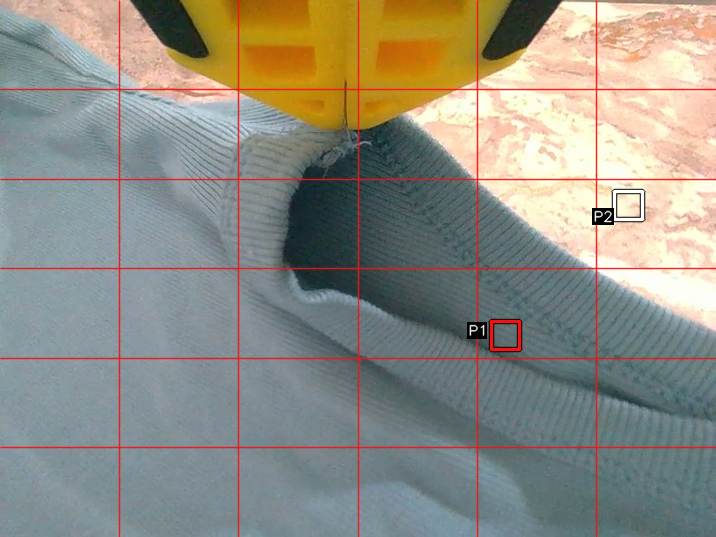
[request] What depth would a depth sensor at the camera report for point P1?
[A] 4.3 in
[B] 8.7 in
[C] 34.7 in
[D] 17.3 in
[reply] A
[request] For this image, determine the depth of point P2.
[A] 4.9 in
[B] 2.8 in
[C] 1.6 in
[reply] A
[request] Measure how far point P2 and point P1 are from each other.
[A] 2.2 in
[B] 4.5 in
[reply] A
